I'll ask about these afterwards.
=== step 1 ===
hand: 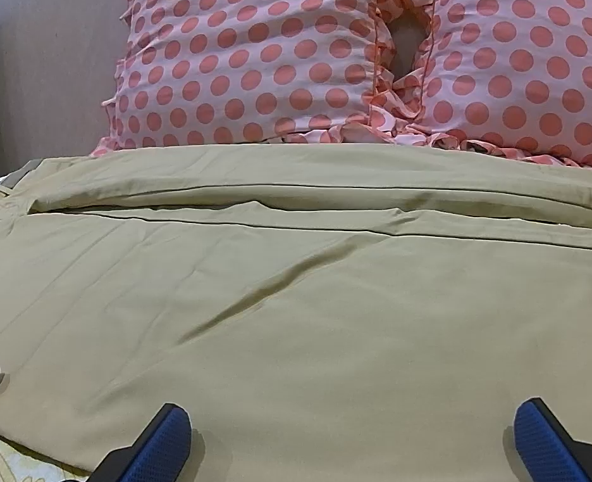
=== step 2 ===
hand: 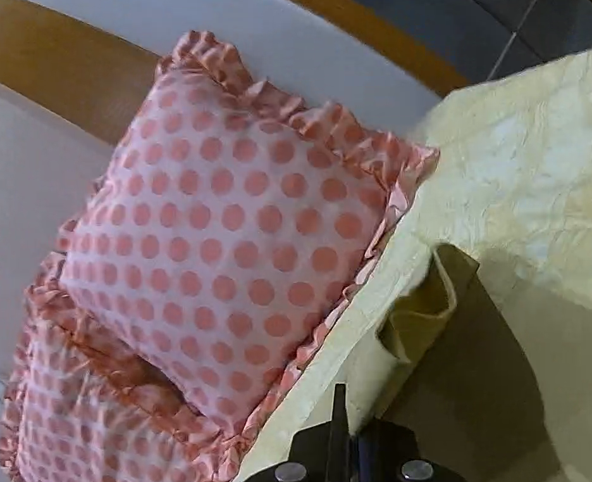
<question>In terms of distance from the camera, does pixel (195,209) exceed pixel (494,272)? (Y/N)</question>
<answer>Y.</answer>
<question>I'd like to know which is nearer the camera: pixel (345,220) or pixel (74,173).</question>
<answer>Pixel (345,220).</answer>
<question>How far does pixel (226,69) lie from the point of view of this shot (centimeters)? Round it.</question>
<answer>About 53 centimetres.</answer>
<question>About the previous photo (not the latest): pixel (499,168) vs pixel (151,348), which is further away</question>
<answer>Pixel (499,168).</answer>
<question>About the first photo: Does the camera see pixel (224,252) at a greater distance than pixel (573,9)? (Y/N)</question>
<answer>N.</answer>
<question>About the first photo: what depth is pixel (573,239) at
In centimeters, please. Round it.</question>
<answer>About 20 centimetres.</answer>
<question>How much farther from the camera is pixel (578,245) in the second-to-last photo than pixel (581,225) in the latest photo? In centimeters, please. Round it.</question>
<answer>5 centimetres.</answer>
